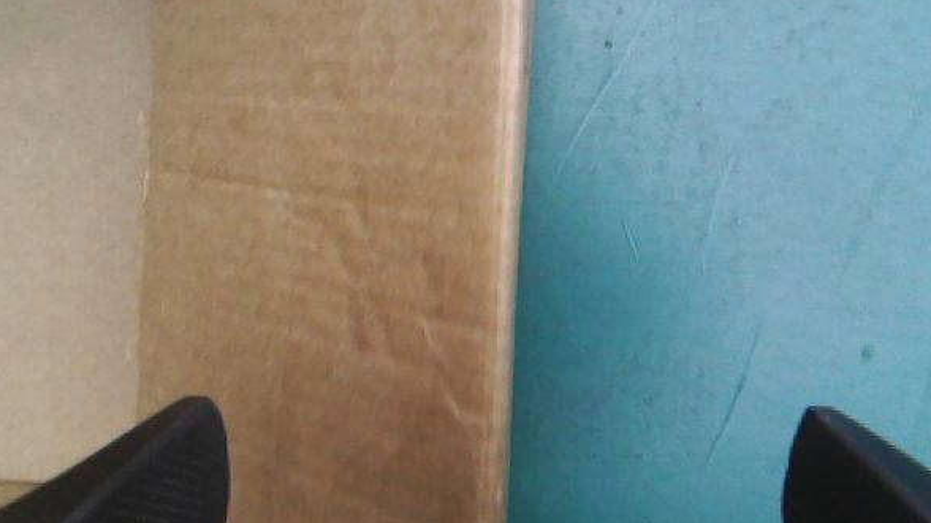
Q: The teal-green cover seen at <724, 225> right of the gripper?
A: yep
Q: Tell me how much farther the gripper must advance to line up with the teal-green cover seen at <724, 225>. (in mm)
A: 112 millimetres
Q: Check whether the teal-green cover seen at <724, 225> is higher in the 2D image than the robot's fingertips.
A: yep
